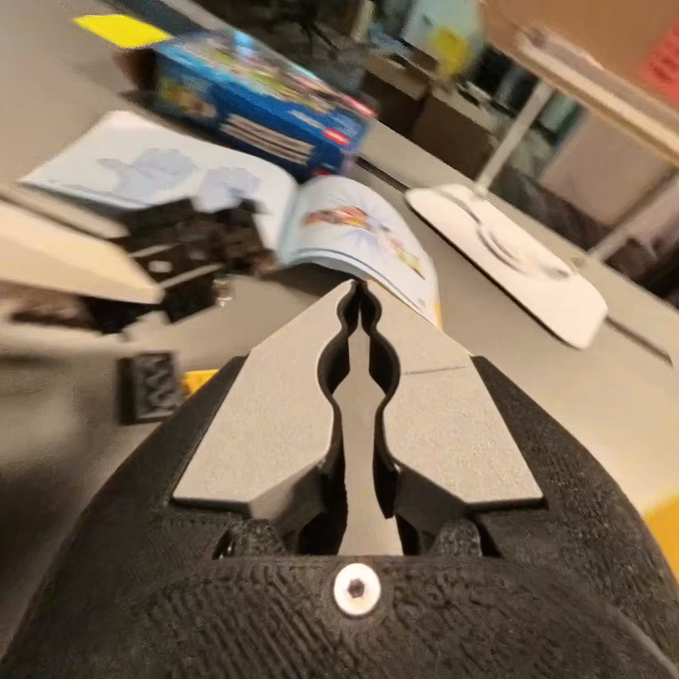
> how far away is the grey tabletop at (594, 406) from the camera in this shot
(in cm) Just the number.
29.2
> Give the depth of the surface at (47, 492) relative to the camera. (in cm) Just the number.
13.4
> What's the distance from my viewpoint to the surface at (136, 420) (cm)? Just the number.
15.8
